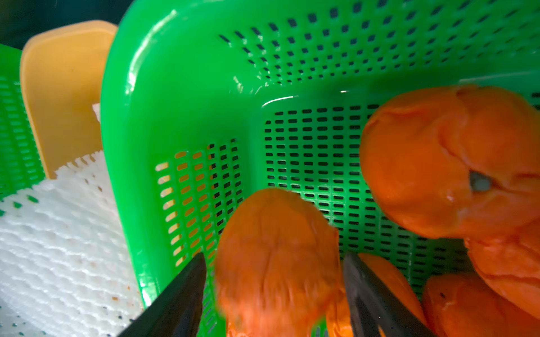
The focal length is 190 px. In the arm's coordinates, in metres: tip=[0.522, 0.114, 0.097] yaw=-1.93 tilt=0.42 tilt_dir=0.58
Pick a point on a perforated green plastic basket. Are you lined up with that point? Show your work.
Perforated green plastic basket: pixel (246, 88)
Where the gripper would land: (271, 267)
Gap right in the picture ≈ -0.036 m
Gap up in the picture ≈ 0.086 m
Picture right, in the arm's axes = (cos(yaw), sin(yaw)) = (cos(-1.93), sin(-1.93)) = (-0.352, -0.936)
Picture up, in the arm's axes = (-sin(yaw), cos(yaw)) = (0.936, -0.352)
Move = gap right · picture right + gap up · picture up = -0.036 · (-0.352, -0.936) + 0.086 · (0.936, -0.352) = (0.093, 0.003) m
New position = tip + move = (0.522, 0.114) + (0.093, 0.003) = (0.615, 0.117) m
Distance to move = √(0.093² + 0.003²) = 0.093 m
Lined up (within 0.02 m)? 0.093 ≥ 0.02, so no
